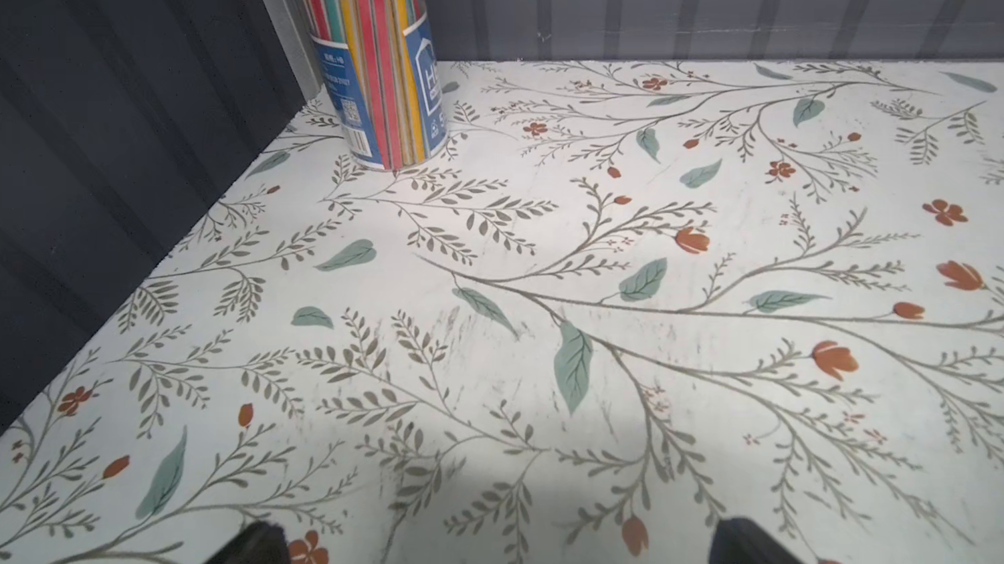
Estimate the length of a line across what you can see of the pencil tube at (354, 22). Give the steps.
Real size ≈ 6.1 cm
Edges: (310, 34), (422, 4)
Size in pixels = √((422 − 310)² + (34 − 4)²) = 116 px
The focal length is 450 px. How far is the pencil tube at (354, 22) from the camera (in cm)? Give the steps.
Depth = focal length × real size / size in pixels = 450 × 6.1 / 116 = 23.7 cm
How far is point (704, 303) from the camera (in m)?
0.196
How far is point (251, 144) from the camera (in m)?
0.381
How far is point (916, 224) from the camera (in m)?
0.209
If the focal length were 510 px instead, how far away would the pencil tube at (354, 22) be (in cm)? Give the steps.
Depth = focal length × real size / size in pixels = 510 × 6.1 / 116 = 26.8 cm
